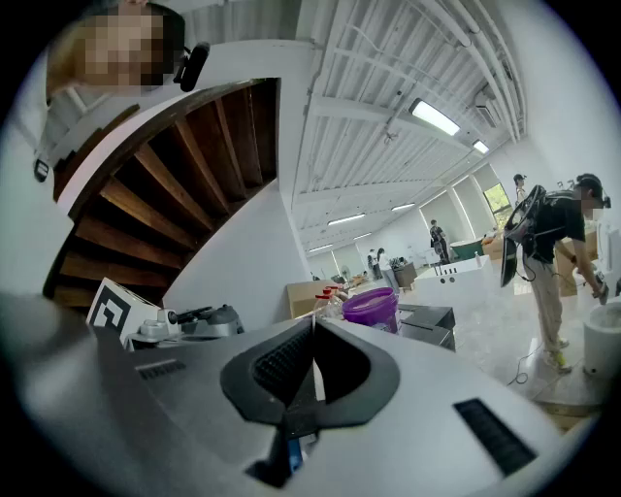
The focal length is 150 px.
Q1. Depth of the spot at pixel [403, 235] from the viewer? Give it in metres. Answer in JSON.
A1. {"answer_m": 4.89}

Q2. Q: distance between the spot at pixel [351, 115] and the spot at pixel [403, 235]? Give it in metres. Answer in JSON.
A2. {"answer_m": 4.80}

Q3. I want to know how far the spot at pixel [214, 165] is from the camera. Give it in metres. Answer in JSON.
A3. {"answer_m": 1.03}

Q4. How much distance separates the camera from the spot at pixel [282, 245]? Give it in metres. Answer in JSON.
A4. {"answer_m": 1.73}

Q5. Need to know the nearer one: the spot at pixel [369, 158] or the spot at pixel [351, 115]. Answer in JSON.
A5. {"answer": "spot at pixel [351, 115]"}

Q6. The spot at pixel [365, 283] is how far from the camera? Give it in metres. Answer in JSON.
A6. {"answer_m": 5.11}

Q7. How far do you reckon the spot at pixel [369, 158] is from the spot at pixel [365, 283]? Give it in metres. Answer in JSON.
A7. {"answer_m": 4.18}

